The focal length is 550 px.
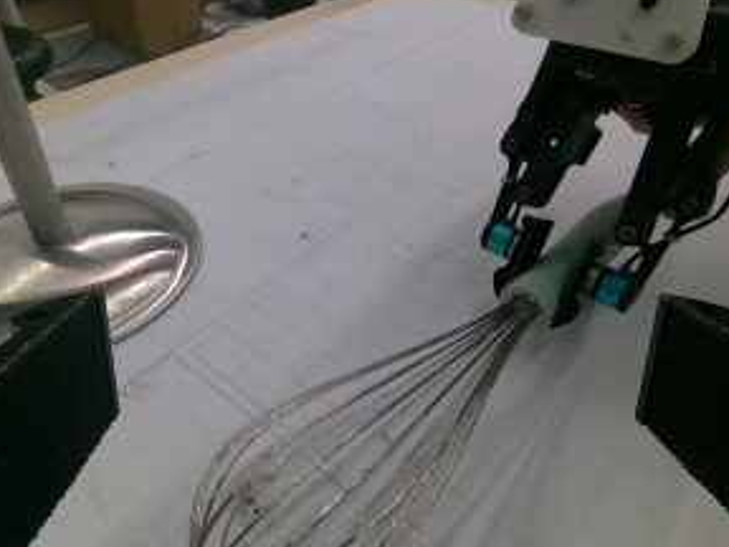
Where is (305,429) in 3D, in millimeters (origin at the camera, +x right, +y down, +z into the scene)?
(-24, 62, 218)

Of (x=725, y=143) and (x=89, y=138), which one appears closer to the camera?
(x=725, y=143)

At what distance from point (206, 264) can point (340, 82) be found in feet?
0.844

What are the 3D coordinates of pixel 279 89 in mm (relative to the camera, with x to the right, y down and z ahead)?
(-73, -155, 463)

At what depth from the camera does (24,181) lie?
0.245 meters

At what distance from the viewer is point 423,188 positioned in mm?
358

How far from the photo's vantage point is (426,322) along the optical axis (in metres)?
0.267

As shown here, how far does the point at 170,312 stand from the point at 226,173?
5.13 inches

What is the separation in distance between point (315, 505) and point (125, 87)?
40.4 centimetres

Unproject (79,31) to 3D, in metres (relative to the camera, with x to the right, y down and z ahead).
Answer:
(-1.245, -1.057, 2.314)

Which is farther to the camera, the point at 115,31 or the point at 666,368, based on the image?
the point at 115,31

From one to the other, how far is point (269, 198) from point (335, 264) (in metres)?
0.075

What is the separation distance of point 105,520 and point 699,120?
26.0cm

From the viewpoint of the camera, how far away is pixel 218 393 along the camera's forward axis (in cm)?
22.7

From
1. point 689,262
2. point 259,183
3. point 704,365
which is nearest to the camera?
point 704,365

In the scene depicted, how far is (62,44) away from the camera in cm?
220.9

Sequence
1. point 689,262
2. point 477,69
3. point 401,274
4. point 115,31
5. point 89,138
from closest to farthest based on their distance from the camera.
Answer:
point 401,274 → point 689,262 → point 89,138 → point 477,69 → point 115,31

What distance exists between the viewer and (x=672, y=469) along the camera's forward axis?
217 mm

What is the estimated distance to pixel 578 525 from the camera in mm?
197

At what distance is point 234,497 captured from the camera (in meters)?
0.194

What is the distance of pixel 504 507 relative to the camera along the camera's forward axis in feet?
0.657

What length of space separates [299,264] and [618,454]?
6.71 inches

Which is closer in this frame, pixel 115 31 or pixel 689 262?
pixel 689 262
